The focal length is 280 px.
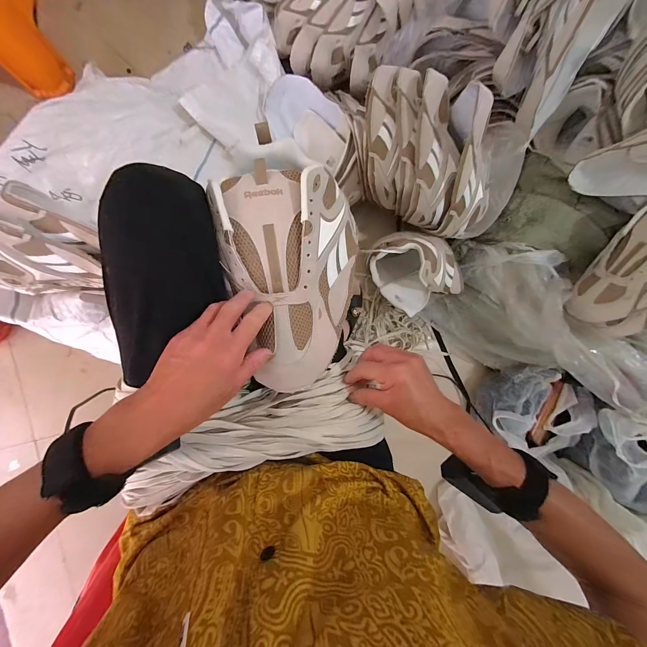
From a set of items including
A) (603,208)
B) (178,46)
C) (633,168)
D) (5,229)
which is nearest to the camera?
(5,229)

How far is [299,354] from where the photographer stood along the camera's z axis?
11.09 inches

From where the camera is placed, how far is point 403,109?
1.625ft

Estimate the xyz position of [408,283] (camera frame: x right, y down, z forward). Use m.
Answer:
(0.204, -0.096, 0.674)

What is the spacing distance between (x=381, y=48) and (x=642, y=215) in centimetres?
59.6

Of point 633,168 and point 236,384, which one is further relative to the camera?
point 633,168

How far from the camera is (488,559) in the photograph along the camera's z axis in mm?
619

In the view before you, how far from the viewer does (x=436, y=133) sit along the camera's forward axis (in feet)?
1.621

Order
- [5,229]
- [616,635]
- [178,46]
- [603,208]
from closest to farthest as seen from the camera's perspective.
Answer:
[616,635] → [5,229] → [603,208] → [178,46]

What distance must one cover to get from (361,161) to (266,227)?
1.197 feet

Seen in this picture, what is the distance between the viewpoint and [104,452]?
0.641 feet

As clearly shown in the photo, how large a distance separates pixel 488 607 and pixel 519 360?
0.562 metres

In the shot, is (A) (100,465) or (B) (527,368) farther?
(B) (527,368)

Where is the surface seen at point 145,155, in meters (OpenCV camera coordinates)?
(-0.351, -0.330, 0.552)

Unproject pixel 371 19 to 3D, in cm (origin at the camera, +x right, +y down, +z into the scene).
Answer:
(9.7, -62.1, 57.4)

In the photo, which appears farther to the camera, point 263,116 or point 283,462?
point 263,116

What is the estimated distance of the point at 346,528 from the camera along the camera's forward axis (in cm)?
25.6

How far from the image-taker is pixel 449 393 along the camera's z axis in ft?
2.418

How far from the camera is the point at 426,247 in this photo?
1.896 ft

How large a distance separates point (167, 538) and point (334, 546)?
0.159 meters

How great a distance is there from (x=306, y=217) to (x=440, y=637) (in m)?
0.325

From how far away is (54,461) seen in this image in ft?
0.617

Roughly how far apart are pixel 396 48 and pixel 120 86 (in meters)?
0.577
